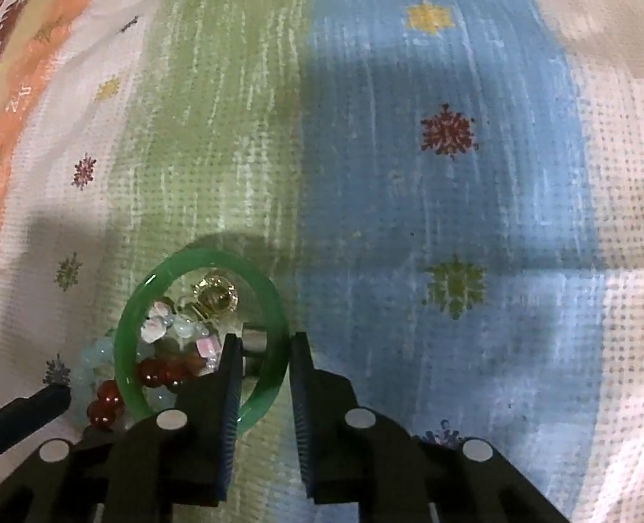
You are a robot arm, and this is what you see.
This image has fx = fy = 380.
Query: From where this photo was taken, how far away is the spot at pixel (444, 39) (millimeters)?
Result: 144 millimeters
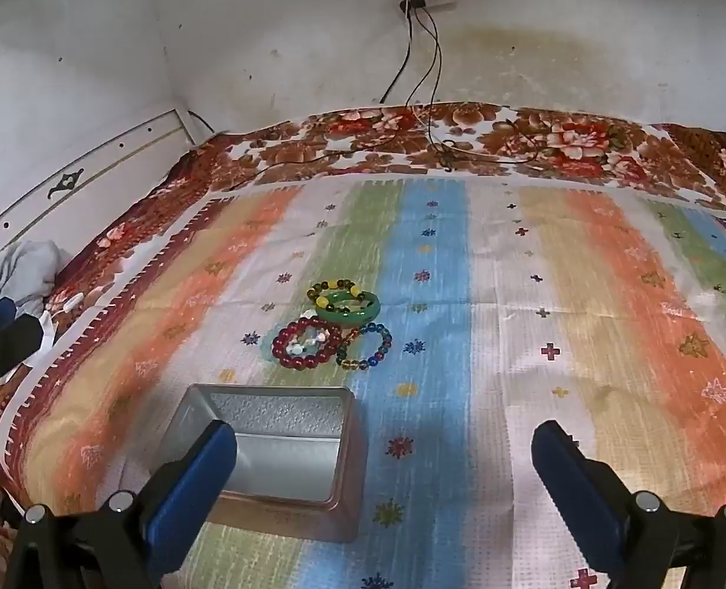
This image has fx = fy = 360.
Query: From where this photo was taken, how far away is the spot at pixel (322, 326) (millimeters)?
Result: 404 millimeters
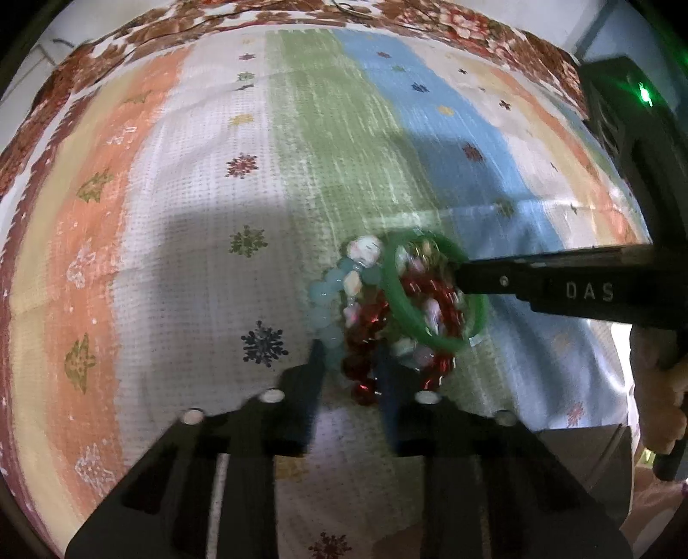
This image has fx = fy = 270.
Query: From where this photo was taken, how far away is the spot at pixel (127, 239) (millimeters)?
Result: 123 millimeters
